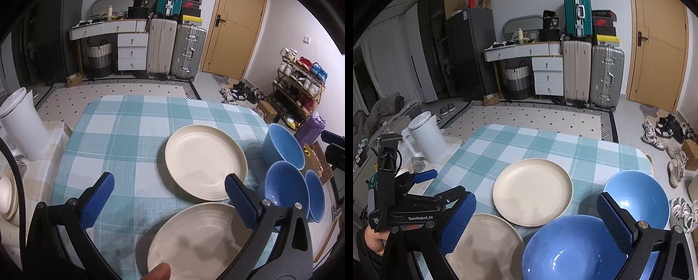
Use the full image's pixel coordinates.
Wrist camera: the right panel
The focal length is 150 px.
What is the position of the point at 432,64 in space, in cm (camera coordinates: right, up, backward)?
(-212.4, 177.0, -250.9)

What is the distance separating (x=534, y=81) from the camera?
2260mm

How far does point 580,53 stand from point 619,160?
1.703 m

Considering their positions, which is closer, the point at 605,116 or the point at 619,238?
the point at 619,238

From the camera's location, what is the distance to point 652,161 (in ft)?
3.290

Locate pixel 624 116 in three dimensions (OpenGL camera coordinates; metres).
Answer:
(1.372, 0.354, -1.680)

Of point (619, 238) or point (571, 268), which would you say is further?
point (571, 268)

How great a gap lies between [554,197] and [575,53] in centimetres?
188.4

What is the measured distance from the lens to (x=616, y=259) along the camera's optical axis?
0.170 metres

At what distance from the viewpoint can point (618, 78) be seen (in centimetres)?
156.4

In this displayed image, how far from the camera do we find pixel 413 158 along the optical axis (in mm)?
736

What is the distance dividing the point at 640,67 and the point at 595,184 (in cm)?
266.3

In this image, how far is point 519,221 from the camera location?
0.347 meters

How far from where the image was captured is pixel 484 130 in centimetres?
69.6

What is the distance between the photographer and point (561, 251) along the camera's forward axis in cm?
25.8

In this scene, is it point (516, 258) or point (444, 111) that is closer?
point (516, 258)

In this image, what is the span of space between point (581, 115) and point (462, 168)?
1.633 m
